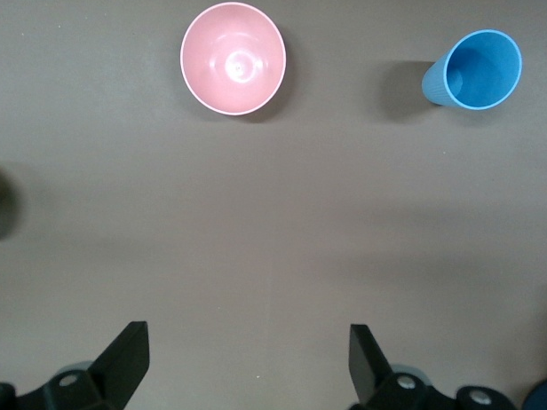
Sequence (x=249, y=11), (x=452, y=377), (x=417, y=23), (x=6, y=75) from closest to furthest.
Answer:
(x=249, y=11), (x=417, y=23), (x=6, y=75), (x=452, y=377)

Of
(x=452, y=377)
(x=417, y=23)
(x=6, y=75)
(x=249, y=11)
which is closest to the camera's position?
(x=249, y=11)

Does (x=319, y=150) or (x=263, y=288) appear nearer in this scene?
(x=319, y=150)

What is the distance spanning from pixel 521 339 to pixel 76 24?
2.727 feet

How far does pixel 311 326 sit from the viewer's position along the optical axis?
22.14 inches

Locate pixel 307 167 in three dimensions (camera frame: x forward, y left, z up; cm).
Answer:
(51.1, -5.1, 5.6)

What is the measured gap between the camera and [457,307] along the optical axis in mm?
538

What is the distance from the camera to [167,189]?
20.92 inches

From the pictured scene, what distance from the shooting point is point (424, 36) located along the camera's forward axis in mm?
464

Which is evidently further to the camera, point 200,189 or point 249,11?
point 200,189

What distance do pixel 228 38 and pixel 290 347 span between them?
0.486 meters

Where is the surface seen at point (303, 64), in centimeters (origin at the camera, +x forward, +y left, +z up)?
(48.2, -4.2, 19.8)

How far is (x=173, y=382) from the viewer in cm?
60.3

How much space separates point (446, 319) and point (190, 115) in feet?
1.674

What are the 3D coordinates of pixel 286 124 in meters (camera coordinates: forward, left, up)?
(0.500, -0.019, 0.117)

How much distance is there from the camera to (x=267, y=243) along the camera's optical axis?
0.539 m

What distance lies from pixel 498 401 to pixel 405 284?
0.474 metres

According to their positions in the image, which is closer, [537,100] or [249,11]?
[249,11]

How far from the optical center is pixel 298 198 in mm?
521

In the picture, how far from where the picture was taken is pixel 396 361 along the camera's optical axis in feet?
1.853

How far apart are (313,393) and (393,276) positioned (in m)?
0.250

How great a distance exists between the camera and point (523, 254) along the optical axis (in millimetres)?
515

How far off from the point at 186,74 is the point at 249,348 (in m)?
0.439
